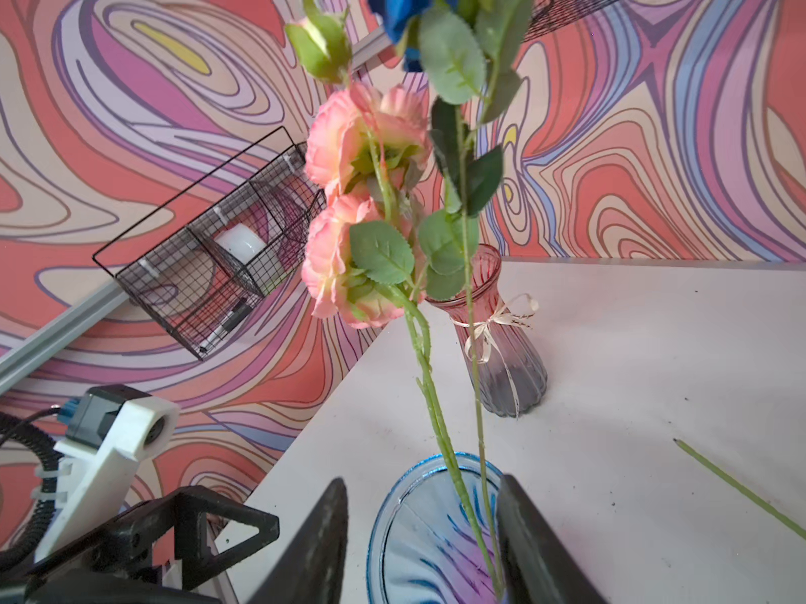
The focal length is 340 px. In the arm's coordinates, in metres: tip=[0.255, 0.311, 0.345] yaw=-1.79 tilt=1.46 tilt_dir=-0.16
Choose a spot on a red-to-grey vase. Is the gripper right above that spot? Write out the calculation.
Red-to-grey vase: at (501, 355)
Spot straight below the gripper: below the picture
Offset right in the picture ≈ 0.013 m
Offset up in the picture ≈ 0.254 m
Picture right, in the arm's axes = (cos(yaw), sin(yaw)) = (cos(-1.79), sin(-1.79)) = (-0.217, -0.976)
Picture up, in the arm's axes = (-sin(yaw), cos(yaw)) = (0.976, -0.217)
Move = offset right × picture right + offset up × picture up = 0.013 × (-0.217, -0.976) + 0.254 × (0.976, -0.217) = (0.245, -0.068) m
Goal = tip + move = (0.255, 0.311) + (0.245, -0.068) = (0.500, 0.243) m
Length of the move = √(0.245² + (-0.068)²) = 0.254 m
Lined up (within 0.02 m)? 0.254 ≥ 0.02, so no
